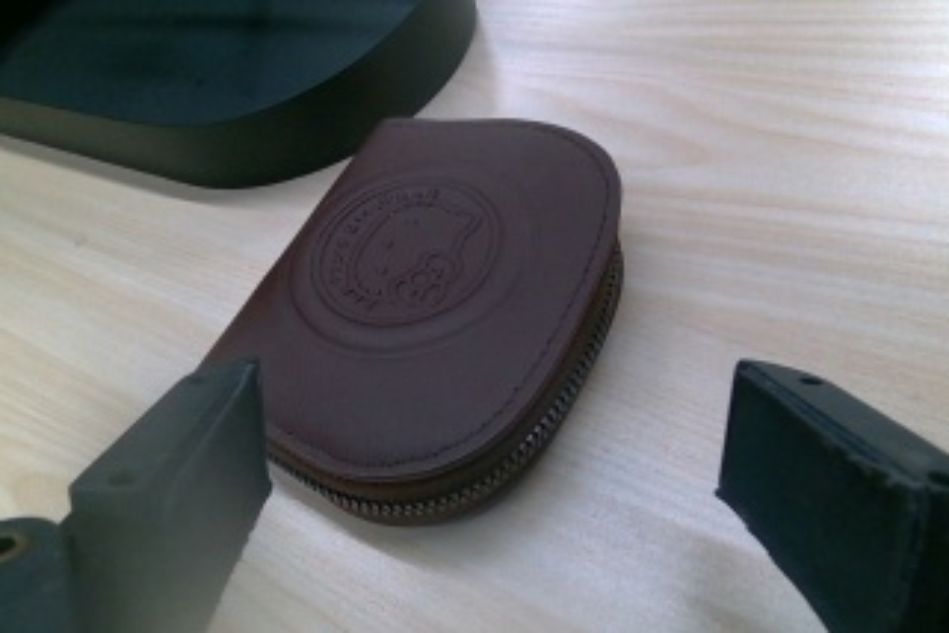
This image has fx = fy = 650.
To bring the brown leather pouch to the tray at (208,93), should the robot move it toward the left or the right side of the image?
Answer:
left
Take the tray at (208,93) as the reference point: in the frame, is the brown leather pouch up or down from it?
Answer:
down
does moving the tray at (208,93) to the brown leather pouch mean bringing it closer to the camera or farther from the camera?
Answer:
closer
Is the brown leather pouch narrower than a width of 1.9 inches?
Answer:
Nope.
